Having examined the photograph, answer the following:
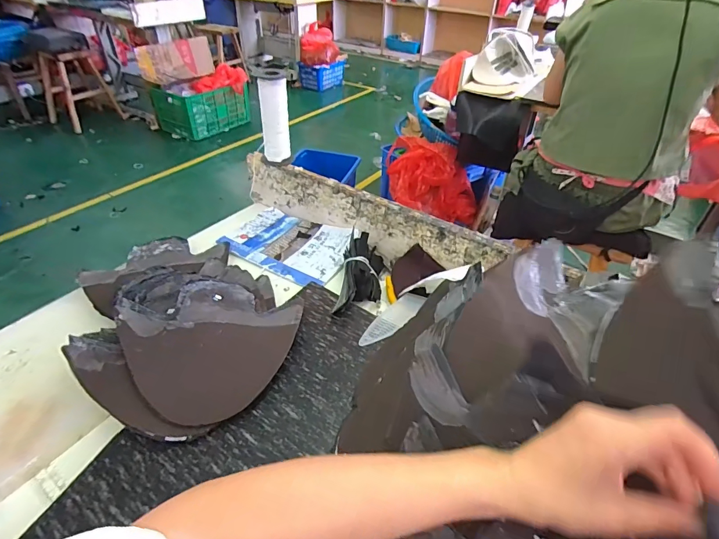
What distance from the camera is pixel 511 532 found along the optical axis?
0.298 meters

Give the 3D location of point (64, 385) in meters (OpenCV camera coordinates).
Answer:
(-0.300, 0.118, 0.398)

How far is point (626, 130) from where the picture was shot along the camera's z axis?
0.907 metres

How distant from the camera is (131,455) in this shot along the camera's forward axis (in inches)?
14.28

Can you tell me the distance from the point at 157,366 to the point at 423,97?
1.734 meters

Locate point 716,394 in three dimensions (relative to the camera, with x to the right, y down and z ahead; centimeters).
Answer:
(29.8, 10.4, 32.7)

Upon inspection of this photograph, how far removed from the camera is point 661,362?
1.158ft

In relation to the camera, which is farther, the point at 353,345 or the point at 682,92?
the point at 682,92

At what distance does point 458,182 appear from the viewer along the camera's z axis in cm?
179.3

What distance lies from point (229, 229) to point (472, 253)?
402 millimetres

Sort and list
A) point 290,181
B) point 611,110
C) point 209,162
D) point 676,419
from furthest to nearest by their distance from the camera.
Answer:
1. point 209,162
2. point 611,110
3. point 290,181
4. point 676,419

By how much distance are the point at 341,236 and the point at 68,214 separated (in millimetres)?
1872

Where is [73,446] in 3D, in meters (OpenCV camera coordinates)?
(-0.277, 0.171, 0.378)

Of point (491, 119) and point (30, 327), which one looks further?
point (491, 119)

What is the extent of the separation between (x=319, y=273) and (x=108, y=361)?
0.958 feet

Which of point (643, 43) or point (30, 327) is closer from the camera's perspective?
point (30, 327)

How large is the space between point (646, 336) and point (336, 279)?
0.381 meters

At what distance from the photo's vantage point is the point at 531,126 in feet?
5.423

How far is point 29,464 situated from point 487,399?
40.5 cm

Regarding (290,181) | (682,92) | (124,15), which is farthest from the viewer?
(124,15)

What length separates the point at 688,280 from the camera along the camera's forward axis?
1.113ft

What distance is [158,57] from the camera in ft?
7.640

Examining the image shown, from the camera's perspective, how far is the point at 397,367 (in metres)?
0.393
